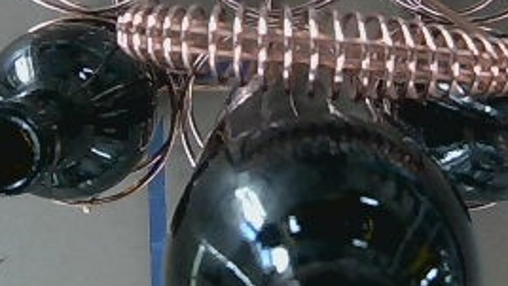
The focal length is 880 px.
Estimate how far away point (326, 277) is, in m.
0.17
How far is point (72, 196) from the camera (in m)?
0.35
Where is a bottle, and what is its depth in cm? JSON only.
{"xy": [61, 125], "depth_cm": 28.0}
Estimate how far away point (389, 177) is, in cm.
19.1
